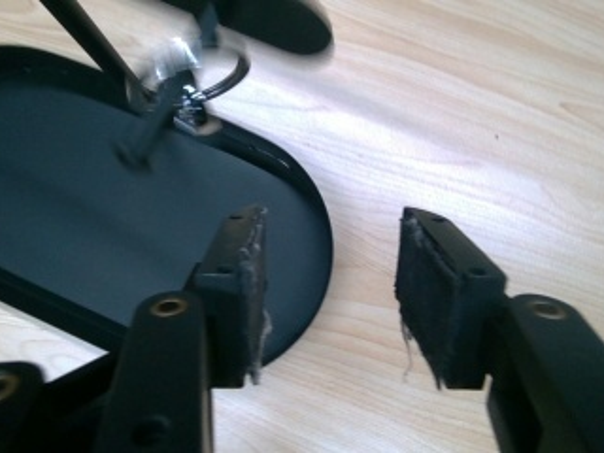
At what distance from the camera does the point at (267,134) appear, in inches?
11.2 in.
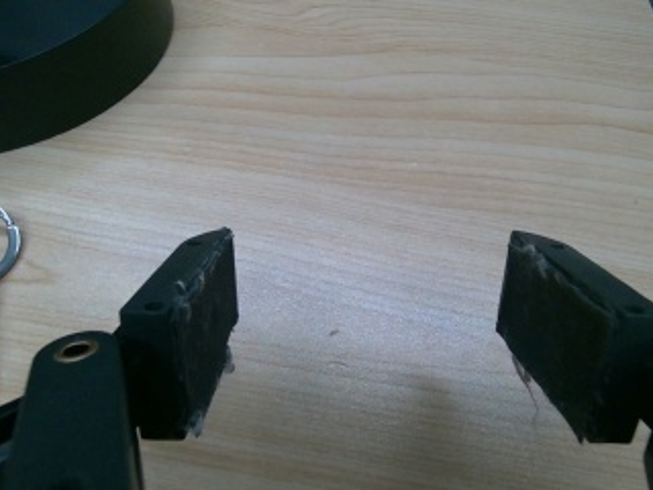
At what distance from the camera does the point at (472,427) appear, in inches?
4.5 in.
